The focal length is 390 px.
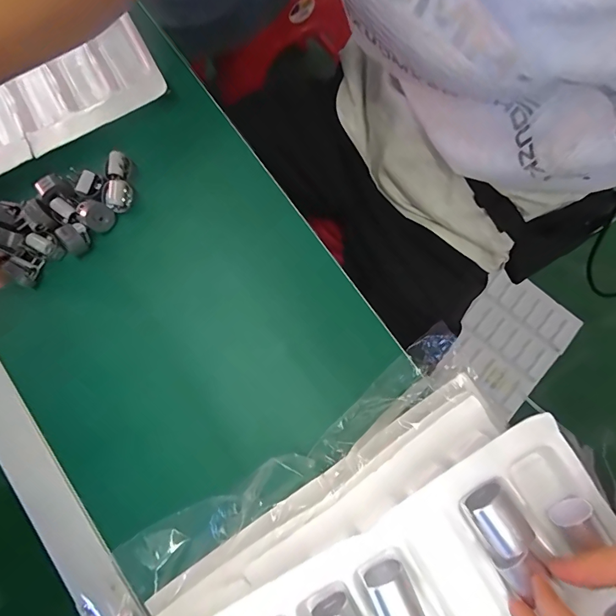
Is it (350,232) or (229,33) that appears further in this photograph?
(229,33)

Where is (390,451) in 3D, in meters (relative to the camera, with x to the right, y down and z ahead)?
(0.064, 0.112, 0.304)

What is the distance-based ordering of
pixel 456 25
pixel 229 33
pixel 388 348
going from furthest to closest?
pixel 229 33 > pixel 388 348 > pixel 456 25

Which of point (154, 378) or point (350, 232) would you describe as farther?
point (350, 232)

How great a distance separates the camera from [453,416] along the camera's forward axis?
30.6 cm

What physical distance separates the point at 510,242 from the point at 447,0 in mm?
290

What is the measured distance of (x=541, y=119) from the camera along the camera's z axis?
302 millimetres

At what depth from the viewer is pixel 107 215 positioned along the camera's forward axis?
35.5 cm

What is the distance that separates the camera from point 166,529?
29.3 cm

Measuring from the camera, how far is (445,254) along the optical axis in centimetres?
51.2

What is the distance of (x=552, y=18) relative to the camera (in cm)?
21.1

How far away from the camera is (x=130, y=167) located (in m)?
0.363

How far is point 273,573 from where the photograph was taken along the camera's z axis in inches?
11.41

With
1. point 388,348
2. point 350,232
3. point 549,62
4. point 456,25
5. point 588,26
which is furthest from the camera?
point 350,232

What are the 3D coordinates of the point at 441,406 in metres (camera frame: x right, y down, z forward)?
(0.109, 0.080, 0.315)

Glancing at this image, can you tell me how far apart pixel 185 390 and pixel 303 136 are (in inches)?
13.40

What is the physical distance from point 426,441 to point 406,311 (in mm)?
242

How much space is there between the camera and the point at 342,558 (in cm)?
26.4

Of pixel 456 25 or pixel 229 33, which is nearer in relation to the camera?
pixel 456 25

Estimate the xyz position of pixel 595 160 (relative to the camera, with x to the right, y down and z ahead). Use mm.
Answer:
(203, -103, 273)

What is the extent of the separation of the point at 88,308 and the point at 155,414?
0.373 ft

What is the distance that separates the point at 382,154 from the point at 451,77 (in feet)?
0.534

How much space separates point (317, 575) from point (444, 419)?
145 millimetres
